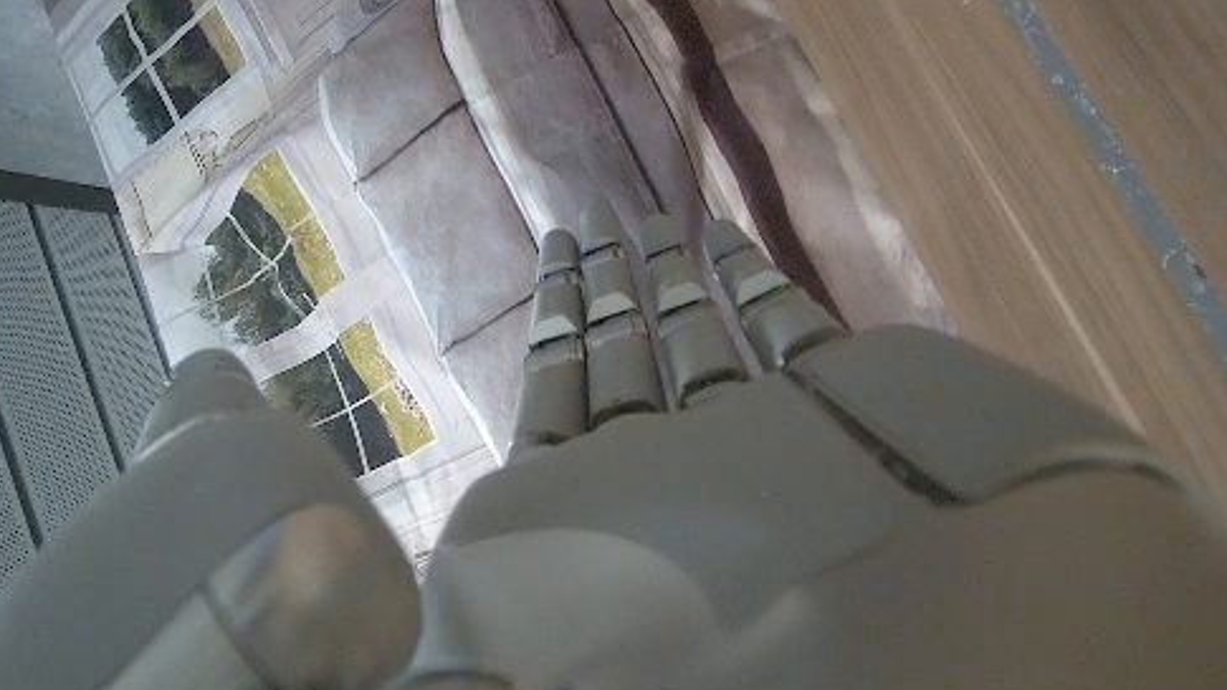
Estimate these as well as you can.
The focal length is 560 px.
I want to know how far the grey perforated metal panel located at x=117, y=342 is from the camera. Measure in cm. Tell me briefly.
Somewhere near 143.5 cm.
